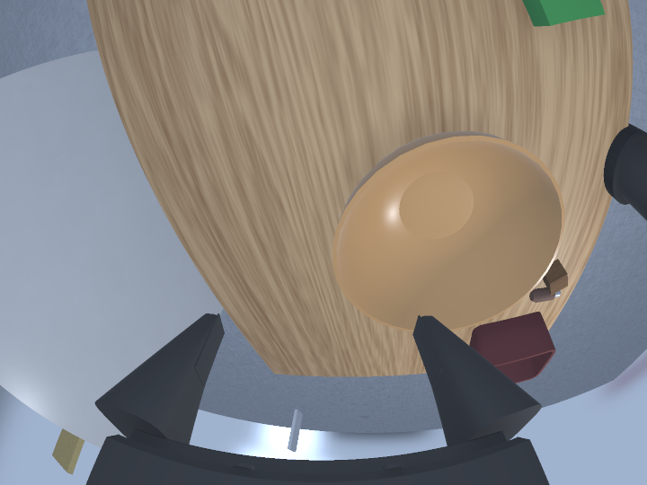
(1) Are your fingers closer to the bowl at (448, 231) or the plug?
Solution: bowl
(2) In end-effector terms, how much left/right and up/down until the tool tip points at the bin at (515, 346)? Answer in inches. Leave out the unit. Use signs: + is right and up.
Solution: 10.6, -6.9
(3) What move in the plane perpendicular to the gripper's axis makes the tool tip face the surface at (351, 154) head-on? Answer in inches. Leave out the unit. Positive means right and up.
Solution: 1.1, 2.0
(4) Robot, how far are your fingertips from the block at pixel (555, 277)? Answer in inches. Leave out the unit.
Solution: 12.1
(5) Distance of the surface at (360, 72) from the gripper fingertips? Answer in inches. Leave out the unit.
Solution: 7.0
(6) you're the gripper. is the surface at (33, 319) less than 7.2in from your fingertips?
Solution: no
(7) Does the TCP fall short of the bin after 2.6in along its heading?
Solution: yes
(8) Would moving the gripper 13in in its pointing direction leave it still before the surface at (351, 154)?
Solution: no
